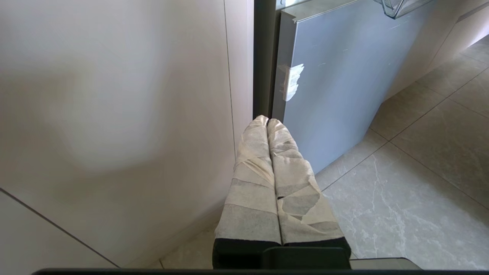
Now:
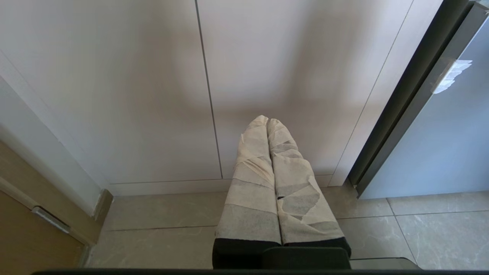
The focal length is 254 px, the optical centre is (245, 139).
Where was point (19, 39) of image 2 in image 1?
out of view
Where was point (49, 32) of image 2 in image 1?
out of view
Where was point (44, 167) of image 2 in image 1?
out of view
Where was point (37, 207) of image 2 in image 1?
out of view
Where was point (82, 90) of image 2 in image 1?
out of view
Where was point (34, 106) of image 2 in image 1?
out of view
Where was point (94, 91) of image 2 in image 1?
out of view
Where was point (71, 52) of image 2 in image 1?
out of view
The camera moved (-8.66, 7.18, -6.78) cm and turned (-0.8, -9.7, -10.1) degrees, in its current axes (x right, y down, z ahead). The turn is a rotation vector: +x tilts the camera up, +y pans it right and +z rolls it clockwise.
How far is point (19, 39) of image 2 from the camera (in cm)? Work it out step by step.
In image 1: out of view, so can't triangulate
Depth ≈ 54.1 cm
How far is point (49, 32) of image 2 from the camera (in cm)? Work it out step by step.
In image 1: out of view, so can't triangulate
Depth ≈ 53.5 cm
